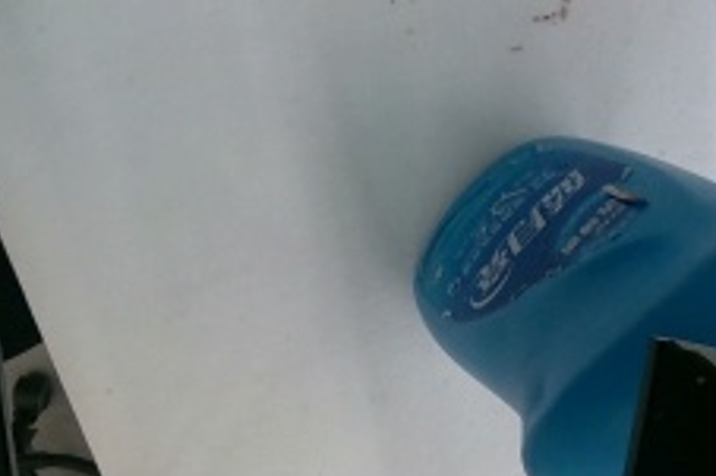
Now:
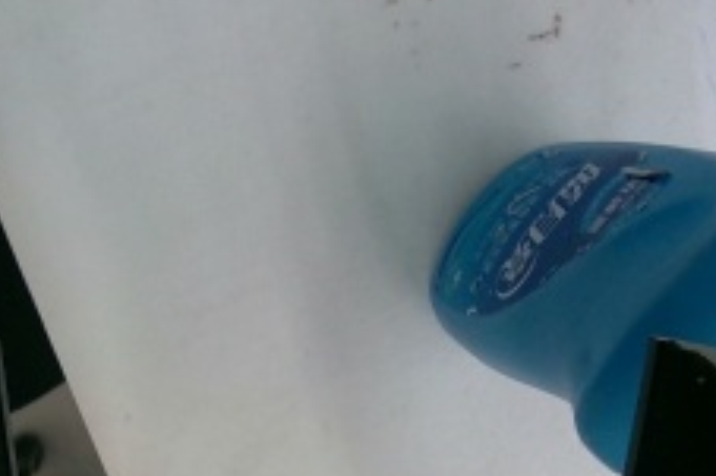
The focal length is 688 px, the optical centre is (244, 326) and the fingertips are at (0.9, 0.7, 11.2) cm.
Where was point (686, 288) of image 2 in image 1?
[640, 339]
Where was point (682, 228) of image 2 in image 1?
[649, 269]
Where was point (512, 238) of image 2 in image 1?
[492, 242]
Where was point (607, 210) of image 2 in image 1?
[582, 231]
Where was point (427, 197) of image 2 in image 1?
[417, 183]
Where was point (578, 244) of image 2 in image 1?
[550, 264]
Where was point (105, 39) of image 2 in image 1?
[86, 9]
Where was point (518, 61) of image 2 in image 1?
[521, 44]
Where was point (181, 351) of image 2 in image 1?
[162, 330]
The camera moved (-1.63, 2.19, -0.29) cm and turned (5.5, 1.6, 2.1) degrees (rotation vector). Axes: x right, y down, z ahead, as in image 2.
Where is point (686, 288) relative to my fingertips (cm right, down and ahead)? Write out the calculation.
Same point in image 1: (640, 339)
Lens distortion: small
Corrected for the turn = (640, 339) rotated by (-5.5, -1.6, -2.1) degrees = (618, 391)
Shift in y = 391 - 288 = 103 px
Pixels from centre = 391 - 326 = 65 px
Depth = (focal length * move down - pixels from centre * move ahead) / shift = (688 * 2.19 - 65 * (-0.29)) / 103 = (1506.72 - (-18.85)) / 103 = 1525.57 / 103 = 14.8 cm
Right of the camera = (x - centre x) * depth / focal length = (686 - 244) * 14.8 / 688 = 9.5 cm
Down from the camera = (y - centre y) * depth / focal length = (288 - 326) * 14.8 / 688 = -0.8 cm
From the fingertips = (right, down, depth) - fingertips = (9.5, -0.8, 14.8) - (0.9, 0.7, 11.2) = (8.6, -1.5, 3.6) cm
Between the fingers? no
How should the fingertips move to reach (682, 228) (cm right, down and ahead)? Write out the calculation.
Same point in image 1: (649, 269)
Lens distortion: small
Corrected for the turn = (649, 269) rotated by (-5.5, -1.6, -2.1) degrees = (621, 321)
Shift in y = 321 - 228 = 93 px
Pixels from centre = 321 - 326 = -5 px
Depth = (focal length * move down - pixels from centre * move ahead) / shift = (688 * 2.19 - (-5) * (-0.29)) / 93 = (1506.72 - 1.45) / 93 = 1505.27 / 93 = 16.2 cm
Right of the camera = (x - centre x) * depth / focal length = (682 - 244) * 16.2 / 688 = 10.3 cm
Down from the camera = (y - centre y) * depth / focal length = (228 - 326) * 16.2 / 688 = -2.3 cm
From the fingertips = (right, down, depth) - fingertips = (10.3, -2.3, 16.2) - (0.9, 0.7, 11.2) = (9.4, -3.0, 5.0) cm
Between the fingers? no
